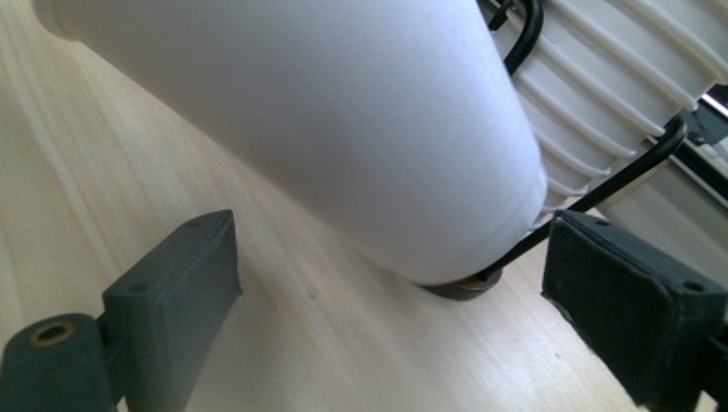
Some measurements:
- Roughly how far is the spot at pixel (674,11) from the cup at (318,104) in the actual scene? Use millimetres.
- 132 mm
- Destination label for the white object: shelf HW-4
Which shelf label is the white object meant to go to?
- The white object should go to shelf HW-4.
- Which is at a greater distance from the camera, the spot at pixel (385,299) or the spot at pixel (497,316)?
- The spot at pixel (497,316)
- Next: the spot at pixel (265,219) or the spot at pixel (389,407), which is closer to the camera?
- The spot at pixel (389,407)
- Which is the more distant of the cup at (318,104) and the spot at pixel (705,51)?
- The spot at pixel (705,51)
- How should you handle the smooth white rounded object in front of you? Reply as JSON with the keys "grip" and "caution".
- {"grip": "close the jaws gently and evenly on its sides", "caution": "avoid snagging the black rods next to it"}
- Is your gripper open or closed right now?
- It's open.
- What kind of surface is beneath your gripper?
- It is a pale surface with a wood grain.
